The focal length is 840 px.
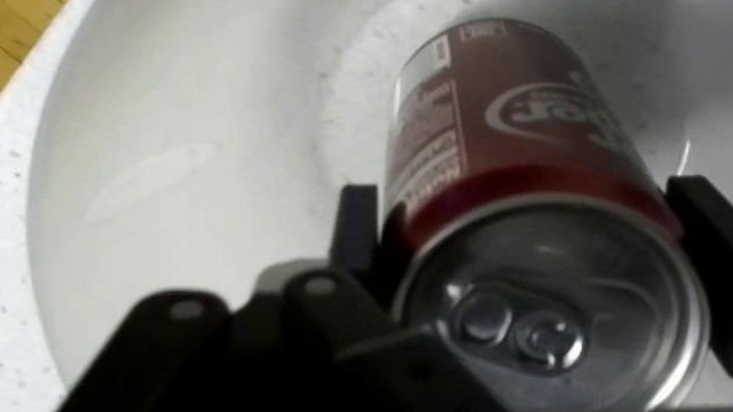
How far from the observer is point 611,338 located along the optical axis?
142mm

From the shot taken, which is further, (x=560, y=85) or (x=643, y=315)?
(x=560, y=85)

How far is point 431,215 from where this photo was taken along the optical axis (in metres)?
0.141

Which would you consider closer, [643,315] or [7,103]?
[643,315]

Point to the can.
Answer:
[521, 129]

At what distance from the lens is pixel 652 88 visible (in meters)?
0.230

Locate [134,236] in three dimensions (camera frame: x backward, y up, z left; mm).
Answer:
(-211, -7, 58)

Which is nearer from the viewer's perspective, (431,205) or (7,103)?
(431,205)

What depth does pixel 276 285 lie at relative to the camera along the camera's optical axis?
131 millimetres

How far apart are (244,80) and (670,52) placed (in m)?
0.115

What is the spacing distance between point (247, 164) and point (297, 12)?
4.5 cm

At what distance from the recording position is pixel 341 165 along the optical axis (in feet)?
0.818

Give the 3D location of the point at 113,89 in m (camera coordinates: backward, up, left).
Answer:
(-0.185, 0.026, 0.056)

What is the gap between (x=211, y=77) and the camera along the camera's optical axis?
21.4 cm

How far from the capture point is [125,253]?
0.684 feet

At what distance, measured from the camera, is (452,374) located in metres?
0.098

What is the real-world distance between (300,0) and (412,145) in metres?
0.074

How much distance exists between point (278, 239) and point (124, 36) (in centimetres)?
8.9
